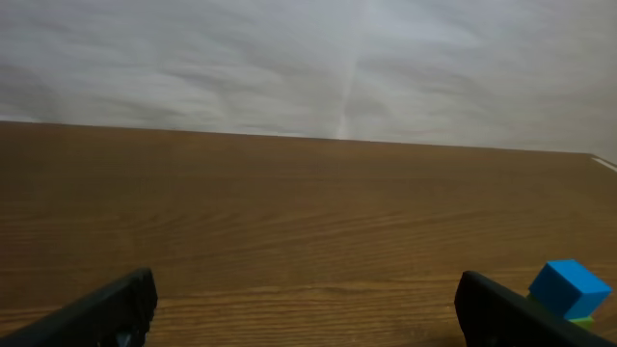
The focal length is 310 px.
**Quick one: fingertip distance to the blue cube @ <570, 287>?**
about 8.4 inches

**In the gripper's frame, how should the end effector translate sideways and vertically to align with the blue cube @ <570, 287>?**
right 6.8 inches, down 3.3 inches

